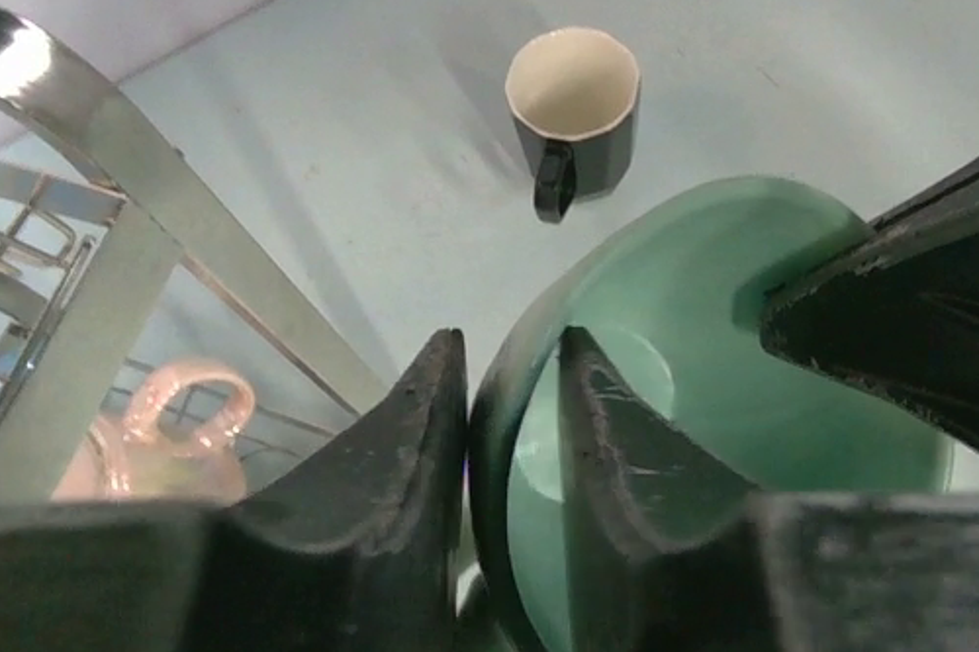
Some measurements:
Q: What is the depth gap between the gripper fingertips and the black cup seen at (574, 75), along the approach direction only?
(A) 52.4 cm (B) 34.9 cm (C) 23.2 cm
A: (B)
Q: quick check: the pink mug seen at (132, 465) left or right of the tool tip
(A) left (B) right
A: (A)
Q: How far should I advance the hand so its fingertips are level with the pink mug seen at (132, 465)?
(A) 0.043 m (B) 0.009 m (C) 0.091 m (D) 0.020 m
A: (C)
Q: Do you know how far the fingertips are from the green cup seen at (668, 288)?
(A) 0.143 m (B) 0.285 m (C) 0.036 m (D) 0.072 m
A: (C)
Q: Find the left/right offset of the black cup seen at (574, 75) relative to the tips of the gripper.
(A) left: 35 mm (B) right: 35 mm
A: (B)
